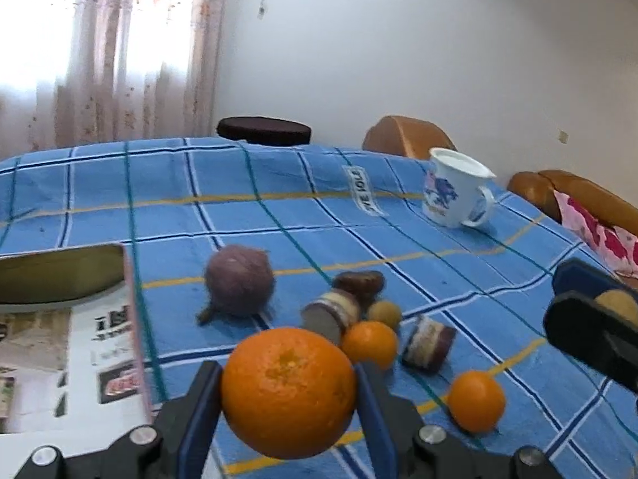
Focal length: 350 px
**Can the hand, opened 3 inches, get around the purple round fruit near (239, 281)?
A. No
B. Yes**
B

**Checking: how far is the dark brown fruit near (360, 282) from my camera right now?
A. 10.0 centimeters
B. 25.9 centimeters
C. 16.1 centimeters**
B

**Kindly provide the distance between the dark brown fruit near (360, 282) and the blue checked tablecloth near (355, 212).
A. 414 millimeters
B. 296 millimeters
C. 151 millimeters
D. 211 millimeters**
D

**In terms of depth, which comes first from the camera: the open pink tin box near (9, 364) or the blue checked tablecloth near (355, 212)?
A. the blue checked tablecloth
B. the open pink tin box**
B

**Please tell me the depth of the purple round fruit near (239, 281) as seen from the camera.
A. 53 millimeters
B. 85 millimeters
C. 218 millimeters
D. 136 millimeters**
C

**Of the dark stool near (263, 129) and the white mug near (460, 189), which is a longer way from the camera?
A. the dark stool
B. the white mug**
A

